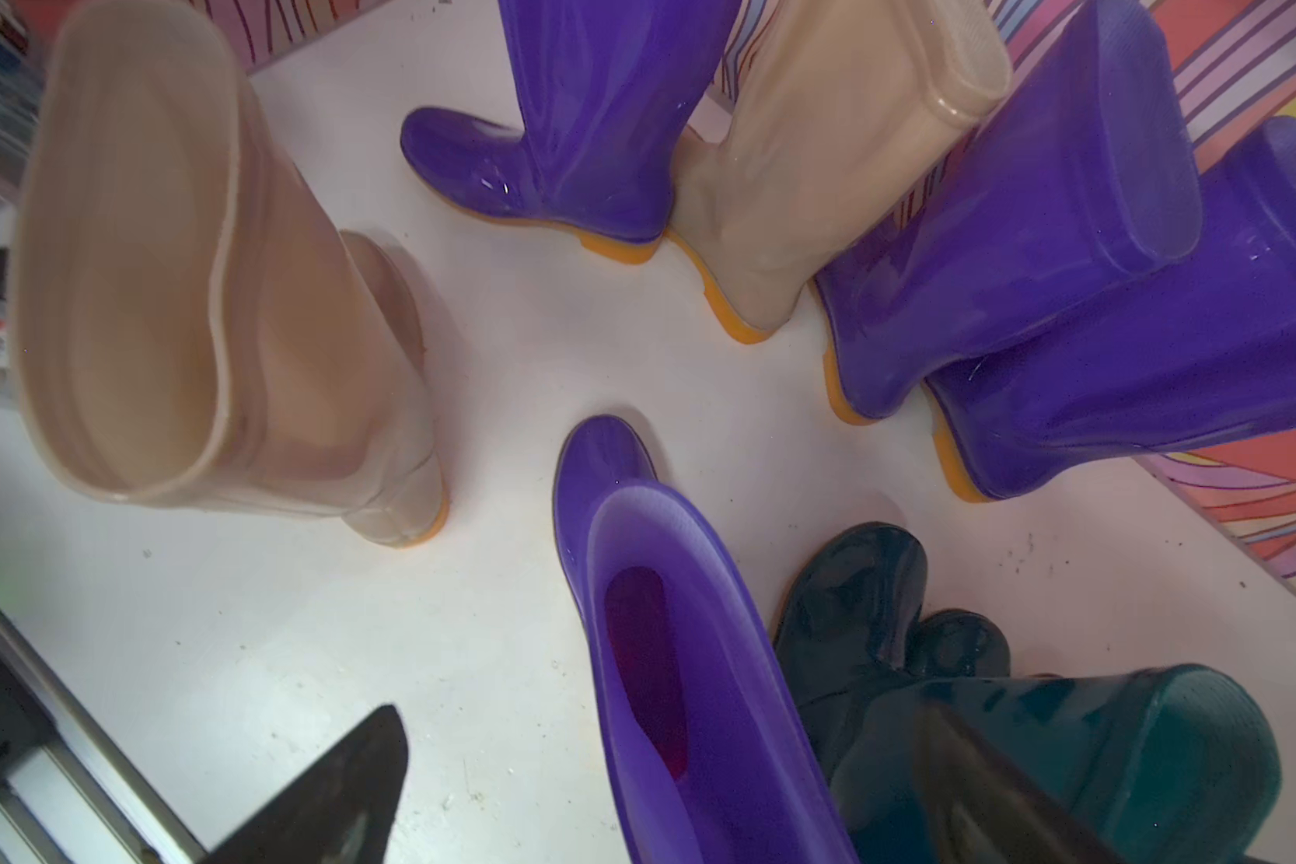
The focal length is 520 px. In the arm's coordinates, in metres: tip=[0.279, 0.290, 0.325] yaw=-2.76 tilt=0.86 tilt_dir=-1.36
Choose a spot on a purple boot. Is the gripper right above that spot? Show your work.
Purple boot: pixel (614, 35)
Going straight down, the gripper lands at: (586, 677)
Offset right in the image ≈ -0.012 m, ignoring height (the point only appears right of the landing spot because of the viewpoint)
Offset up in the image ≈ 0.331 m
Image right, in the arm's axes = (cos(yaw), sin(yaw)) = (cos(-2.76), sin(-2.76)) = (-0.928, -0.372)
Image up, in the arm's axes = (-sin(yaw), cos(yaw)) = (0.372, -0.928)
Move = offset right * image right + offset up * image up = -0.012 * (-0.928, -0.372) + 0.331 * (0.372, -0.928) = (0.134, -0.303) m
Goal = tip + move = (0.279, 0.290) + (0.134, -0.303) = (0.413, -0.013) m
Distance to move = sqrt(0.134^2 + (-0.303)^2) = 0.331 m
Lined up (within 0.02 m)? 0.331 >= 0.02, so no
